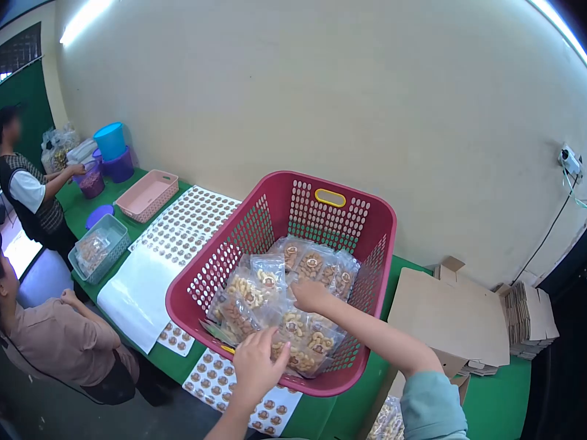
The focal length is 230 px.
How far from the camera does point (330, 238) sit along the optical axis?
811 mm

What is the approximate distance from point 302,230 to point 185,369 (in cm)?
64.4

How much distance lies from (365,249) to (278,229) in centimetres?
32.6

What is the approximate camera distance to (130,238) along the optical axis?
2.750 feet

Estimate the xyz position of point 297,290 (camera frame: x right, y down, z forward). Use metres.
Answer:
(0.010, 0.155, 0.477)

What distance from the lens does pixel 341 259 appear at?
742 mm

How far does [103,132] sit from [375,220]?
1.548 meters

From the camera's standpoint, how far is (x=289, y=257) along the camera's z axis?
0.737 metres

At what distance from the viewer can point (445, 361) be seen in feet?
1.768

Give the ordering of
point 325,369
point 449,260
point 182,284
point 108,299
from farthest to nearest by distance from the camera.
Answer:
point 449,260 → point 108,299 → point 325,369 → point 182,284

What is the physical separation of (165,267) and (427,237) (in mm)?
1076

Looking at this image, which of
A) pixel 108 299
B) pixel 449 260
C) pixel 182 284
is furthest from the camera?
pixel 449 260

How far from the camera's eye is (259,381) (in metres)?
0.272

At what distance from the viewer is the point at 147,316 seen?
0.607 meters

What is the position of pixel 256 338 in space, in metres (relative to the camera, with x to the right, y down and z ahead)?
(-0.061, 0.201, 0.341)

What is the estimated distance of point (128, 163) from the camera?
47.25 inches

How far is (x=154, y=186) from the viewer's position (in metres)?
1.110

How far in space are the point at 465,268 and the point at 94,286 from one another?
5.330ft

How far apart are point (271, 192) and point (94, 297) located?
862 mm

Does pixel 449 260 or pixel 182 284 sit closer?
pixel 182 284

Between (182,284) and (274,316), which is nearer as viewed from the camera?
(182,284)

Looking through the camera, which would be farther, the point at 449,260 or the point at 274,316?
the point at 449,260

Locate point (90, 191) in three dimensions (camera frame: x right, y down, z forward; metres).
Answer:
(-1.322, -0.197, 1.013)
